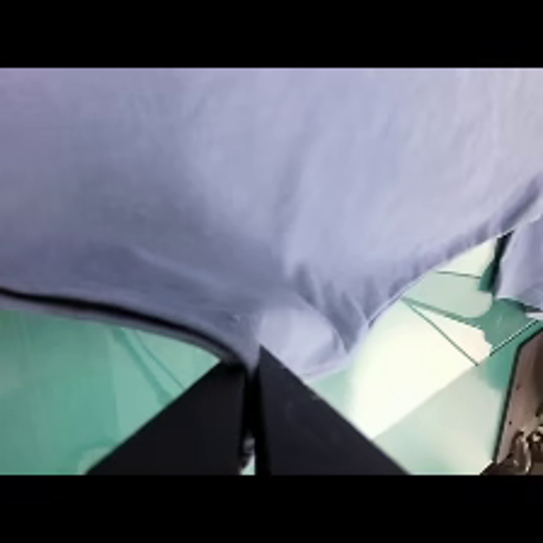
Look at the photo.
nearer the camera? point (54, 413) or point (439, 316)
Tell me briefly.
Answer: Point (54, 413) is the nearer one.
Where along the depth axis is point (30, 347), counting from the camera? Tell me briefly.
Answer: About 0.240 m.
How much further away from here is point (481, 318) than point (110, 415)? Tell me briefly.
Answer: I'd say 0.230 m.
